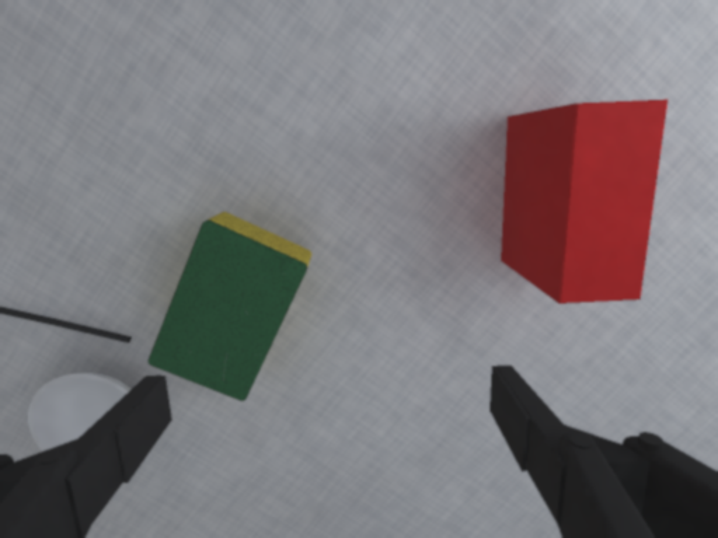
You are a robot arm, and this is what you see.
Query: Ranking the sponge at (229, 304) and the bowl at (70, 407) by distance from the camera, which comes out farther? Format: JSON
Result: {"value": "bowl"}
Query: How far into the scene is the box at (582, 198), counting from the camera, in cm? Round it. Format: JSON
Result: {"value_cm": 20}
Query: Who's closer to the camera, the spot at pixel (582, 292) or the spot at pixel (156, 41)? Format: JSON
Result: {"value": "spot at pixel (582, 292)"}
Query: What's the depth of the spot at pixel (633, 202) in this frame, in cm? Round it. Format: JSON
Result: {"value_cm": 21}
